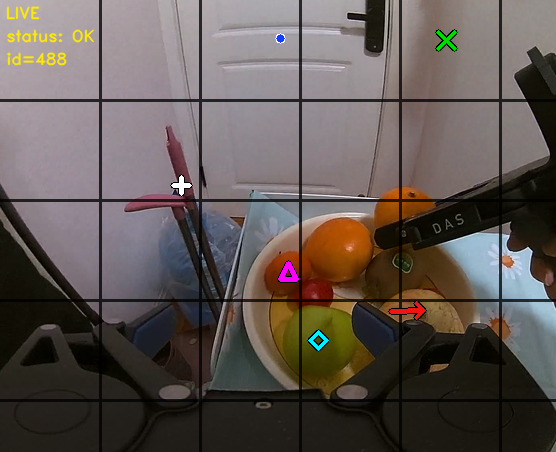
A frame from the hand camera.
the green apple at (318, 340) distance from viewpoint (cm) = 18.0
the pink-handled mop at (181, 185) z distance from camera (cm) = 43.6
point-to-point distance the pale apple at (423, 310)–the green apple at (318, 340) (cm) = 7.2
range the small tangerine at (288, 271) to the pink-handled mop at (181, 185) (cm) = 26.7
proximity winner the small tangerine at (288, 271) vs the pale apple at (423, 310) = pale apple
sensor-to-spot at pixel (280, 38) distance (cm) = 93.3
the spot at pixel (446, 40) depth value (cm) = 77.7
